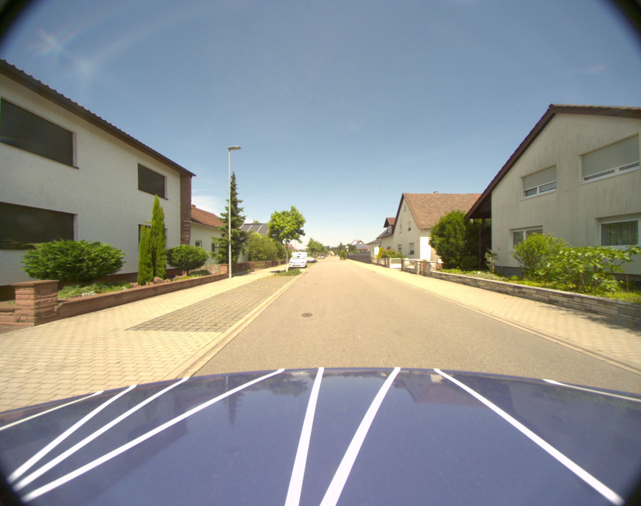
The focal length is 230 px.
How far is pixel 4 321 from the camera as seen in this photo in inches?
180

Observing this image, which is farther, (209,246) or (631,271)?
(209,246)

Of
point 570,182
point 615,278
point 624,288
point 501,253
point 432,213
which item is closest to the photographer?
point 624,288

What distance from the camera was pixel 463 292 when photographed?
28.7 feet

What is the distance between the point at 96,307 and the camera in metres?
5.87

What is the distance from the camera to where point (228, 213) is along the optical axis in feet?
47.1

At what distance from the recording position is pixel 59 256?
6038 mm

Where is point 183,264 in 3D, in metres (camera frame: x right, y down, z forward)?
(-6.70, 0.45, 10.87)

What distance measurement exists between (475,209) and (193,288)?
1810 centimetres

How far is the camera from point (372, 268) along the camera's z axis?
2206cm

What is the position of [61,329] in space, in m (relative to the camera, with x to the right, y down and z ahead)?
(-5.68, 1.62, 4.91)

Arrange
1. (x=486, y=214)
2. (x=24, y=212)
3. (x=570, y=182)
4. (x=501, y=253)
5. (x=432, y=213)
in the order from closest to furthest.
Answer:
(x=24, y=212) → (x=570, y=182) → (x=501, y=253) → (x=486, y=214) → (x=432, y=213)

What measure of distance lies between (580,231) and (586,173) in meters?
2.43

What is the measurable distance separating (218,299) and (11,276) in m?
5.53

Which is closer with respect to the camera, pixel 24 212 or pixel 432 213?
pixel 24 212

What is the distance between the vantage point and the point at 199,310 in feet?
21.9

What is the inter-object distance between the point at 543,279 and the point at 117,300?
13928mm

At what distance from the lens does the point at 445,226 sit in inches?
683

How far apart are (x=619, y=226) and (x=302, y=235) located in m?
15.9

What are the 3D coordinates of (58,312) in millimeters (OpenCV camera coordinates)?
(-5855, 1271, 5007)

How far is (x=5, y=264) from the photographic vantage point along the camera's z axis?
6358 mm

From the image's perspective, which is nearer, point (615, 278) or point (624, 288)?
point (624, 288)

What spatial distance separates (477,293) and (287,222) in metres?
12.5
